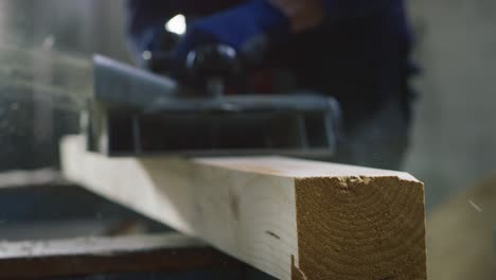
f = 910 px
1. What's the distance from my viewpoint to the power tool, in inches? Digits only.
39.9
